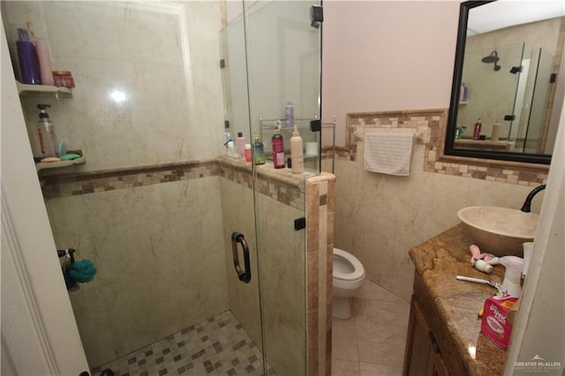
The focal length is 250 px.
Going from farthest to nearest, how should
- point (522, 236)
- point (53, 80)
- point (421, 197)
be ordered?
point (421, 197)
point (53, 80)
point (522, 236)

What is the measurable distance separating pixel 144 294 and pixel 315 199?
1472 mm

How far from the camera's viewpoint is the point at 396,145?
1.93m

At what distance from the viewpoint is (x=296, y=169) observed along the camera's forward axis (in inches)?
48.5

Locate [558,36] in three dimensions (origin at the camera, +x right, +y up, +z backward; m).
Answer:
(1.36, 0.75, -1.23)

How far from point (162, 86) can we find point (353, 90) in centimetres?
154

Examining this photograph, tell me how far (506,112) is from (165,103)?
6.79 ft

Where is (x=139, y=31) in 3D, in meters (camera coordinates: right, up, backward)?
(-0.85, 0.93, -1.49)

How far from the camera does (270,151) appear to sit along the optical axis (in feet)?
5.29

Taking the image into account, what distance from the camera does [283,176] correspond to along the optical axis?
48.8 inches

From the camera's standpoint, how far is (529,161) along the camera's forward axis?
1371 mm

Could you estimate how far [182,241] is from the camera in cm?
184

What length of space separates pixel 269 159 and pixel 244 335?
1.37m

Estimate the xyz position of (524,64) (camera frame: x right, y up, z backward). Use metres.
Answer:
(1.31, 0.67, -1.36)

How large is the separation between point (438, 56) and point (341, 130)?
935mm

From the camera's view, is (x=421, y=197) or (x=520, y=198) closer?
(x=520, y=198)

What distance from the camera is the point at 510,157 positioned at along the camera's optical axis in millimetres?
1439

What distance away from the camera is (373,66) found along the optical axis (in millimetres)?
2041

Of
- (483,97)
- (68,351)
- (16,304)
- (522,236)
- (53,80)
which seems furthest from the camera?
(483,97)

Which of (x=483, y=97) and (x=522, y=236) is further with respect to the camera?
(x=483, y=97)

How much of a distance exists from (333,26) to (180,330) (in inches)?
114

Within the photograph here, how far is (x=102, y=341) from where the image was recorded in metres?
1.67

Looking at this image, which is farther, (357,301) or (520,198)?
(357,301)
